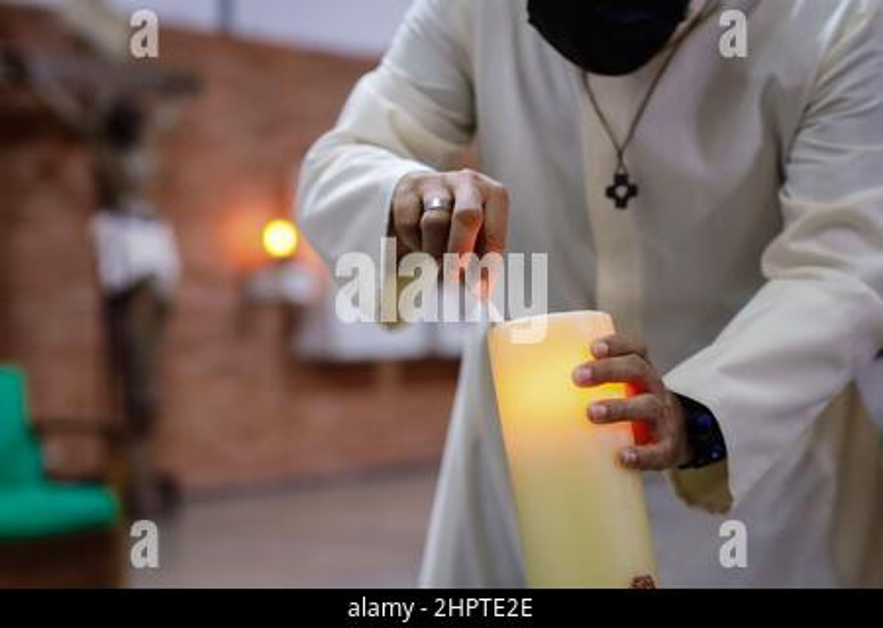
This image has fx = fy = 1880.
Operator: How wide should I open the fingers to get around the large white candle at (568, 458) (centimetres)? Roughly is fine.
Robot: 9
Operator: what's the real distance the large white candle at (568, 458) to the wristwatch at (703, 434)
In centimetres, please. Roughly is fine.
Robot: 22
